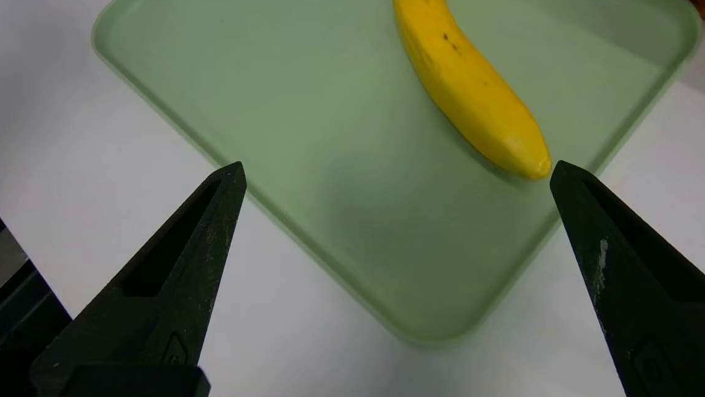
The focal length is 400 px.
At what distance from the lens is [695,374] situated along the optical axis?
0.204 ft

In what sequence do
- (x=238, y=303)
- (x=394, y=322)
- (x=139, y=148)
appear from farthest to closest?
(x=139, y=148) → (x=238, y=303) → (x=394, y=322)

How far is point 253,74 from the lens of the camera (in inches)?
11.90

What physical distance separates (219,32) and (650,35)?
30.7cm

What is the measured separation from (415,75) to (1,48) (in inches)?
15.08

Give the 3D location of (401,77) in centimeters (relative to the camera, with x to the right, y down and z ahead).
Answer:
(3.4, -8.4, 27.5)

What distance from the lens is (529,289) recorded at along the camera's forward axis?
0.223m

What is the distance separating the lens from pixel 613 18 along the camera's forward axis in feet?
0.839

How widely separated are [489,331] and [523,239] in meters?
0.056

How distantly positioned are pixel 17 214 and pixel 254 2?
0.248m

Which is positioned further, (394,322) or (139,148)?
(139,148)

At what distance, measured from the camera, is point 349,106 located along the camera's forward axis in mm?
277

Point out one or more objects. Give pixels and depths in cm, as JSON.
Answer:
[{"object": "yellow banana", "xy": [464, 72], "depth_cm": 22.7}, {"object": "green tray", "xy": [273, 90], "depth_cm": 29.4}]

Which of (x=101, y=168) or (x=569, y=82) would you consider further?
(x=101, y=168)

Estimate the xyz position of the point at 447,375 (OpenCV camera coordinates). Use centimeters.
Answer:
(5.2, 9.7, 22.0)

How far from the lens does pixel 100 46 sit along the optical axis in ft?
1.121

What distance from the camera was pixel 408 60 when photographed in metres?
0.278

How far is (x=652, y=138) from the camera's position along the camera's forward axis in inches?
9.14
